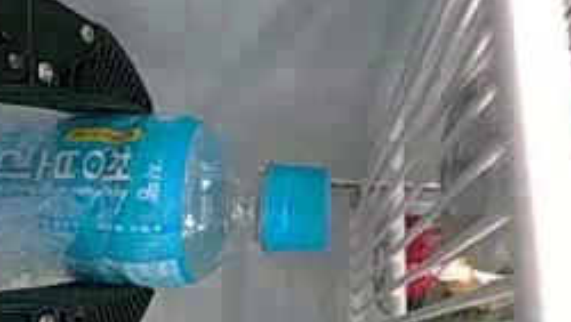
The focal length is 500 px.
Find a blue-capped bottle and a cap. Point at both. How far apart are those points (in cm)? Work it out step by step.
Blue-capped bottle: at (103, 199), depth ≈ 15.7 cm
Cap: at (295, 224), depth ≈ 17.4 cm
Gap in the image plane ≈ 6.1 cm
Depth gap = 17.4 - 15.7 = 1.7 cm
Distance = √(gap in the image plane² + depth gap²) = √(6.1² + 1.7²) = 6.3 cm
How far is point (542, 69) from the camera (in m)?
0.100
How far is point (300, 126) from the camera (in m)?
0.336
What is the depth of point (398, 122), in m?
0.270
